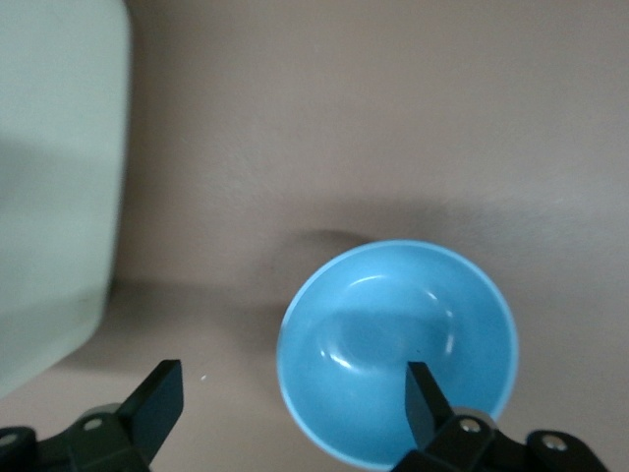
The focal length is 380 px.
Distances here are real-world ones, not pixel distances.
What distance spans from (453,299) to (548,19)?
19.4cm

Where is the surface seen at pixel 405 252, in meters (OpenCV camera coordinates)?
(0.053, 0.007, 0.230)

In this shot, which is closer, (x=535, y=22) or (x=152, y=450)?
(x=152, y=450)

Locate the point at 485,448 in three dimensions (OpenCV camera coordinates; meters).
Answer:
(0.042, 0.053, 0.095)

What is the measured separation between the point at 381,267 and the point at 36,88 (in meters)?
0.20

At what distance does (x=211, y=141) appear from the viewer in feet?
0.82

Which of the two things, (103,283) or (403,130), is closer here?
(103,283)

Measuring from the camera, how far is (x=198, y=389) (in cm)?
26.8

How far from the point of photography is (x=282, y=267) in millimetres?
260

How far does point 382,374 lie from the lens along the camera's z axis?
25.8 centimetres

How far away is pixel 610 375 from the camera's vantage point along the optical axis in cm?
27.5

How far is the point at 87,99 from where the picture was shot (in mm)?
186

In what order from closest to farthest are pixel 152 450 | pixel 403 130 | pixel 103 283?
pixel 152 450, pixel 103 283, pixel 403 130

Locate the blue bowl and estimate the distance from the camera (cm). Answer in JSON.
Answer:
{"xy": [397, 349], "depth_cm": 25.9}

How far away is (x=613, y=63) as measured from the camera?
0.825 feet

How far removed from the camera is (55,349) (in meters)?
0.20

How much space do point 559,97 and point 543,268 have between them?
0.381 ft

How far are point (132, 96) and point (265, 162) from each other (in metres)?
0.10
